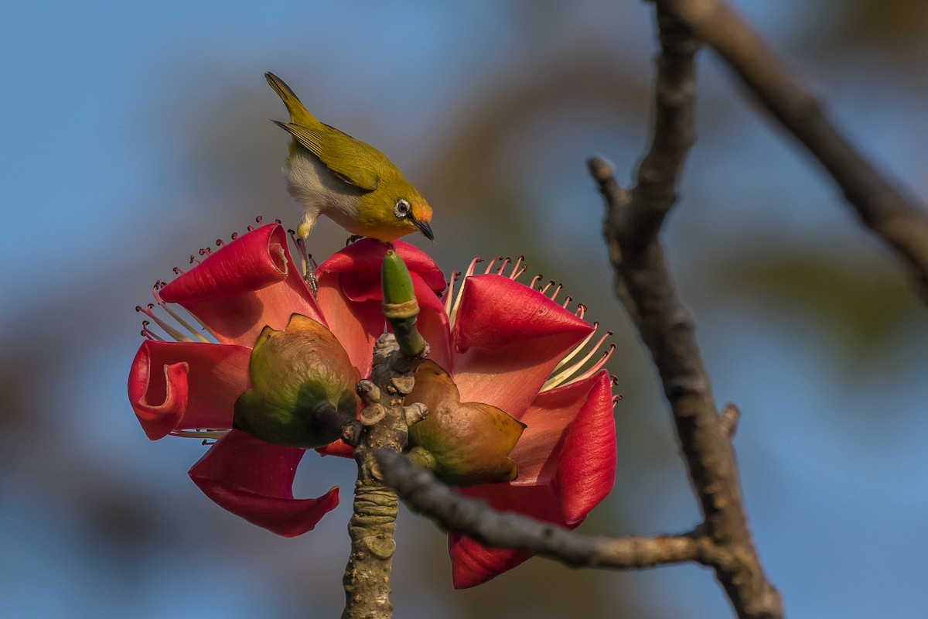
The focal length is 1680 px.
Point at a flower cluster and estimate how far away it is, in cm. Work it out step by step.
Location: (347, 302)
Edge pixels: (143, 343), (611, 413)
Span in pixels = √((611 − 143)² + (413 − 343)²) = 473 px
Real span ≈ 18.0 cm
Depth = focal length × real span ÷ span in pixels = 1680 × 18.0 ÷ 473 = 63.9 cm
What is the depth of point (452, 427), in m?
0.60
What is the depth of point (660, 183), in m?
0.42
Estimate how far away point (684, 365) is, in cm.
44.3
